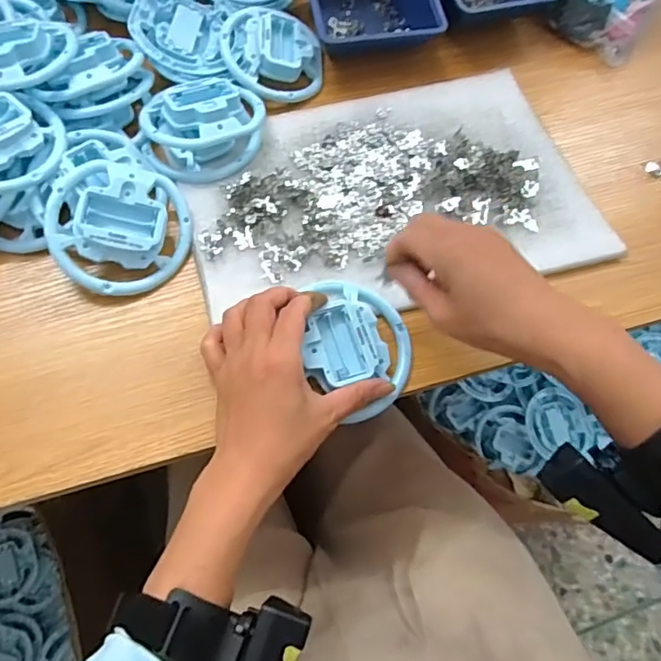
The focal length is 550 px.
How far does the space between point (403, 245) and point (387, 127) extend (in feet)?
0.60

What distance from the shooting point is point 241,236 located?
1.400 ft

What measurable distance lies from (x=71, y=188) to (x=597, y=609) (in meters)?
1.08

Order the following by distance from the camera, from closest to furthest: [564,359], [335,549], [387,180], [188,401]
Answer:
1. [564,359]
2. [188,401]
3. [387,180]
4. [335,549]

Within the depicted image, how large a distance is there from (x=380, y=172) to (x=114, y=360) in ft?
0.86

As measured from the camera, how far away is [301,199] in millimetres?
445

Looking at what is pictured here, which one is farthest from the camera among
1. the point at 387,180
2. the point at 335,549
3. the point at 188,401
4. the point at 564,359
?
the point at 335,549

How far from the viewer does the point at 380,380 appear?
0.39 metres

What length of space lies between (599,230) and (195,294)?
0.33 metres

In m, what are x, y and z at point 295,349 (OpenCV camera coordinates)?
(-0.023, 0.011, 0.352)

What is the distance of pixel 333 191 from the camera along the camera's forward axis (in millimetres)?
452

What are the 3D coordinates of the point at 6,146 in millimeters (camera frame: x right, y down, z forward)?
(-236, -134, 380)

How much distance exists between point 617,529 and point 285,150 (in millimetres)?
358

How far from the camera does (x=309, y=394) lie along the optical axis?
0.35 metres

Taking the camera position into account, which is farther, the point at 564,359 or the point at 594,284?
the point at 594,284

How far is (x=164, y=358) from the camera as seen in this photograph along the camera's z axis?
0.40m

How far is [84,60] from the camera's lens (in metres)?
0.42

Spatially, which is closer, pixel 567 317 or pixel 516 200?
pixel 567 317

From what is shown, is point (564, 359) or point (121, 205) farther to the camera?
point (121, 205)

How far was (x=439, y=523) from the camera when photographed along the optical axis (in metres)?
0.52

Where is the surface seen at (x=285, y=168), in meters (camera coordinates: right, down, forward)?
(-0.039, -0.137, 0.455)

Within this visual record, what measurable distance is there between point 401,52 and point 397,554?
0.47m

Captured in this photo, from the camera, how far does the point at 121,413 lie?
1.245ft
